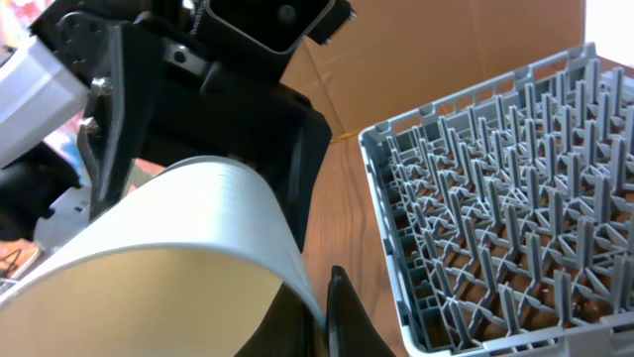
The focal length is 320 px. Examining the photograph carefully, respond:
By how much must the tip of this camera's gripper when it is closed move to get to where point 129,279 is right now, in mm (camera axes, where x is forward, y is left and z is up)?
(18, 65, -1)

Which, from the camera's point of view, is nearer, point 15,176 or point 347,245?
point 15,176

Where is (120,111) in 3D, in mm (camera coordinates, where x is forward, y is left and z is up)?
(113, 69, 23)

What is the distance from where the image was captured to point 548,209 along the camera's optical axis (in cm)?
45.5

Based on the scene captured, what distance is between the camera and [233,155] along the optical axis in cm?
18.1

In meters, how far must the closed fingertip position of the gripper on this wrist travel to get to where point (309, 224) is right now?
0.597

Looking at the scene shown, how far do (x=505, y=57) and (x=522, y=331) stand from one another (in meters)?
0.675

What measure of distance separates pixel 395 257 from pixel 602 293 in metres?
0.224

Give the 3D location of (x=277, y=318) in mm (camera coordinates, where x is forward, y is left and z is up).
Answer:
(64, 7, -29)

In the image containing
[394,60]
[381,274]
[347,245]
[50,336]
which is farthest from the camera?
[394,60]

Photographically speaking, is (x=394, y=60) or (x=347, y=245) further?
(x=394, y=60)

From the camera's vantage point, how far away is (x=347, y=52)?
0.792 m

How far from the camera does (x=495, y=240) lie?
45.4 centimetres

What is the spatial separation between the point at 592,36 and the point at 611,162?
1.528 ft

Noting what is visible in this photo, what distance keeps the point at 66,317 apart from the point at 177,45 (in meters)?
0.116

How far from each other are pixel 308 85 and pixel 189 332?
0.784 meters

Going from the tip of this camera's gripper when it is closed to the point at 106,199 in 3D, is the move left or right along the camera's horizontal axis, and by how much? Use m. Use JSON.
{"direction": "left", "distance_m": 0.069}

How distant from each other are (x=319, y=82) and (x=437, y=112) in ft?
1.045

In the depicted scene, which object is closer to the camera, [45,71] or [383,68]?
[45,71]

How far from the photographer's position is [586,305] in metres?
0.355

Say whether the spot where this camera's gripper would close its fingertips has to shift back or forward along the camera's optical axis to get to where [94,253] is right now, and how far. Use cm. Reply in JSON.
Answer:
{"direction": "back", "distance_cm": 2.9}

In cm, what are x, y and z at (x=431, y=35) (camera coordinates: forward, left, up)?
(76.1, -27.9, 33.7)

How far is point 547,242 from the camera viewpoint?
1.397ft

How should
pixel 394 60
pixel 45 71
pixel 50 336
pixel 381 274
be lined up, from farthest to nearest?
1. pixel 394 60
2. pixel 381 274
3. pixel 45 71
4. pixel 50 336

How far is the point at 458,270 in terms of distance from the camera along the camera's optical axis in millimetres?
433

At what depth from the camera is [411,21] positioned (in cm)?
74.6

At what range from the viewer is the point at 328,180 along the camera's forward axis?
78.7cm
